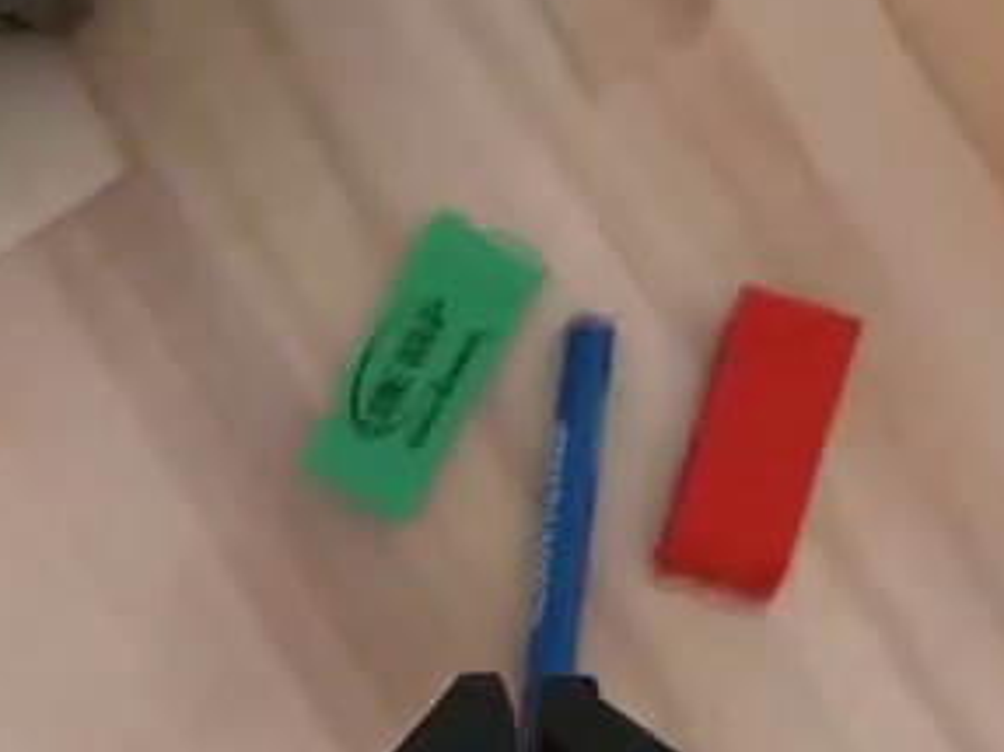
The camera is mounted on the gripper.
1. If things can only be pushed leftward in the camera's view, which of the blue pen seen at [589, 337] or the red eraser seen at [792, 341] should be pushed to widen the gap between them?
the blue pen
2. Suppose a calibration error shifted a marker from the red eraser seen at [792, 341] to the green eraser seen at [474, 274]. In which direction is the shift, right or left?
left
